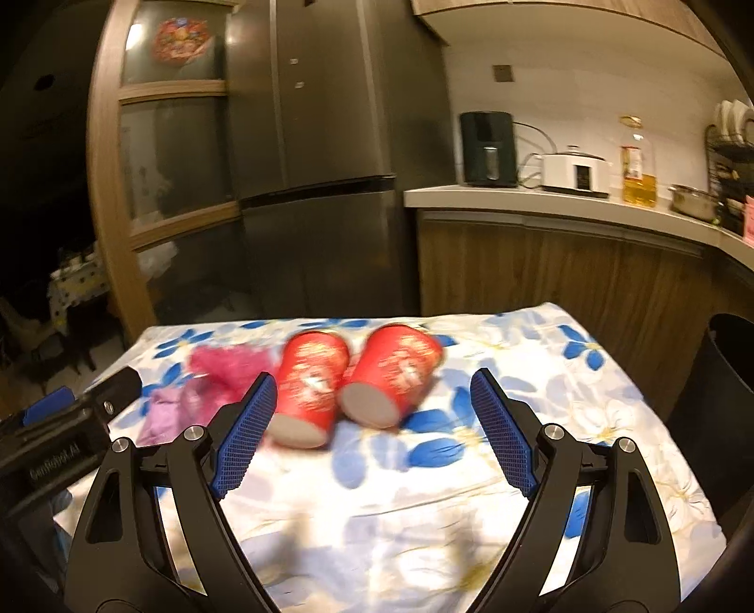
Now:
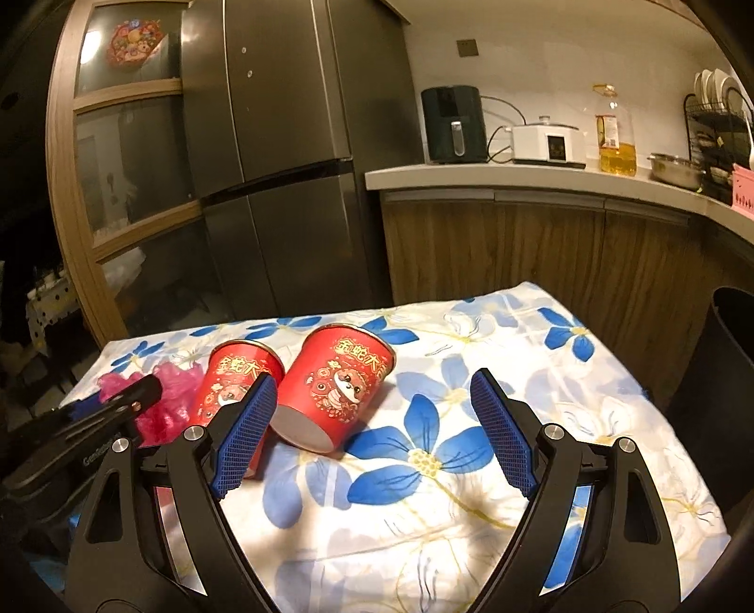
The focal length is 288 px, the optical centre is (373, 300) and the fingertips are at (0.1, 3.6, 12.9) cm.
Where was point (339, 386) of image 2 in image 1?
[406, 370]
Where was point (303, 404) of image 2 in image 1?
[374, 384]
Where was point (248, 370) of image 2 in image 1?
[330, 354]
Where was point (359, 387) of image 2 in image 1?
[422, 373]
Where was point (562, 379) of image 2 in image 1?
[576, 383]
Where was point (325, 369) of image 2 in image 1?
[393, 357]
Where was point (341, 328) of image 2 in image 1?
[403, 327]
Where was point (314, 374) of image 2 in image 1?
[385, 360]
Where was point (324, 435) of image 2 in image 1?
[392, 410]
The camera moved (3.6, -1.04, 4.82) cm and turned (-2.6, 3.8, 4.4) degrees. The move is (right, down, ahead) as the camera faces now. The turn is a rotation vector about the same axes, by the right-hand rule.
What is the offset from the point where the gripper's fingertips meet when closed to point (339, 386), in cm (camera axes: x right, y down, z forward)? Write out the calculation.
Match in image 1: (406, 370)
Lens distortion: small
With the camera's turn undone = (406, 370) rotated by (2.6, -3.8, -4.4) degrees = (391, 354)
Disparity in x = 391 - 339 = 52 px
Pixels from centre = 391 - 373 = 18 px
Depth = (focal length · move right - pixels from centre · move ahead) / disparity = (288 · 3.6 - 18 · 4.82) / 52 = (1036.8 - 86.76) / 52 = 950.04 / 52 = 18.3 cm
Right of the camera ≈ -2.2 cm
Down from the camera ≈ 5.7 cm
Offset = (right, down, depth) - fingertips = (-2.2, 5.7, 18.3) - (0.1, 3.6, 12.9) = (-2.3, 2.1, 5.4) cm
Would closing now pinch that exact spot? no
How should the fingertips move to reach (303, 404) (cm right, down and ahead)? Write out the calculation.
Match in image 1: (374, 384)
Lens distortion: too large to triangulate
Estimated depth ≈ 15.6 cm
Right of the camera ≈ -4.1 cm
Down from the camera ≈ 6.1 cm
Offset = (right, down, depth) - fingertips = (-4.1, 6.1, 15.6) - (0.1, 3.6, 12.9) = (-4.2, 2.5, 2.7) cm
Would closing now pinch that exact spot? no
